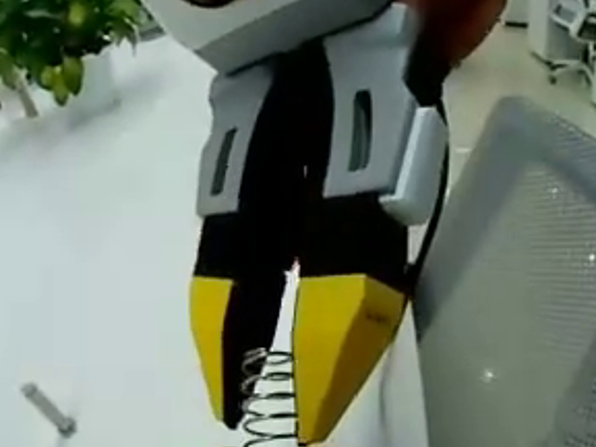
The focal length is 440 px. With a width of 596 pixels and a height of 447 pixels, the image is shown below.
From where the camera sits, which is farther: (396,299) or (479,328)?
(479,328)

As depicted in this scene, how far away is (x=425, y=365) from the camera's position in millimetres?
309

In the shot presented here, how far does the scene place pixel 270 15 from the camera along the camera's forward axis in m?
0.131

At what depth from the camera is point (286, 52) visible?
0.150 metres

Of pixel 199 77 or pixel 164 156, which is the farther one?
pixel 199 77

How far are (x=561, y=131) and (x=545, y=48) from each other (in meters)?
3.302

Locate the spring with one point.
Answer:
(274, 439)

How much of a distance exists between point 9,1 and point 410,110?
2.710 ft

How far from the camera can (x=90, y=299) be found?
373mm

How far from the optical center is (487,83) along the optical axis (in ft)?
8.959

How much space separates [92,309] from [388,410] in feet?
0.885

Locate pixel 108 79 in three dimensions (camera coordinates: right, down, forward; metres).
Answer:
(-0.373, -0.292, 0.784)

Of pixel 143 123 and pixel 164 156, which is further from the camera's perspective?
pixel 143 123

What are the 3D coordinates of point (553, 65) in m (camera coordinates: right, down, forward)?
(1.943, -1.227, 2.769)

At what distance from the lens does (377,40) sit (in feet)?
0.415

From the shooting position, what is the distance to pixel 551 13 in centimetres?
251.2

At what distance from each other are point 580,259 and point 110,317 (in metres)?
0.358

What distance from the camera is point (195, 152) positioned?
0.578 meters
